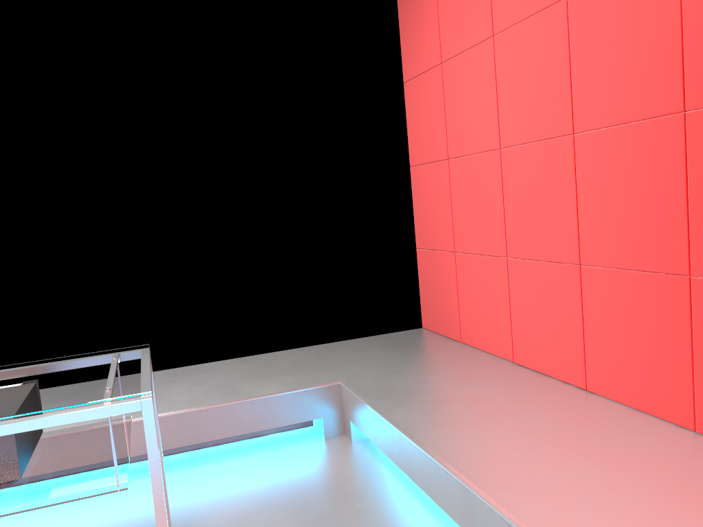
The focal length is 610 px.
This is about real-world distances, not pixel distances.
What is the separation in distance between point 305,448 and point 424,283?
1.38 meters

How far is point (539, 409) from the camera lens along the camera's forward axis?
225 centimetres

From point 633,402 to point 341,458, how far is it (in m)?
1.17

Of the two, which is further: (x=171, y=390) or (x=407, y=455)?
(x=171, y=390)

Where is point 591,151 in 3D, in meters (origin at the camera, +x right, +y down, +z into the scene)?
(0.88, -0.41, 2.22)

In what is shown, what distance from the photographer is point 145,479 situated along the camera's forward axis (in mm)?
2525

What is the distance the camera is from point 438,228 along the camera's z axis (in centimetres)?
345

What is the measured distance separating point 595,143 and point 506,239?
72cm

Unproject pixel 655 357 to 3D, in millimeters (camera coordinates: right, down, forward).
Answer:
(1021, 315, 2047)

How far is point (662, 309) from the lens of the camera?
1.99 metres

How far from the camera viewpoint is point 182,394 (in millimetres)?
2825

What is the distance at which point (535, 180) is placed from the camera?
2.55 metres

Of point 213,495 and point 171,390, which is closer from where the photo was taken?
point 213,495

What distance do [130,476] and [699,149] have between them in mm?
2445

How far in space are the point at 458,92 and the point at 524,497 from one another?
207 cm

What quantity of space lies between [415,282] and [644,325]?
180 cm

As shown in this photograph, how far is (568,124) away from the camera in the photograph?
2320 mm

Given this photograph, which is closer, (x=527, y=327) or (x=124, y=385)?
(x=124, y=385)

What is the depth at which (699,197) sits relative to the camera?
5.96 ft

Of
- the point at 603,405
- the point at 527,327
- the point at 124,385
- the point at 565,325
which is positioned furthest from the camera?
the point at 527,327

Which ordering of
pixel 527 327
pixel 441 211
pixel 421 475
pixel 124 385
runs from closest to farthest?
pixel 124 385 → pixel 421 475 → pixel 527 327 → pixel 441 211

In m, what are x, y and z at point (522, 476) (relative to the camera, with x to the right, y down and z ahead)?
(0.49, 0.61, 1.74)

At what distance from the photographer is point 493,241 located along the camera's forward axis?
9.55 ft
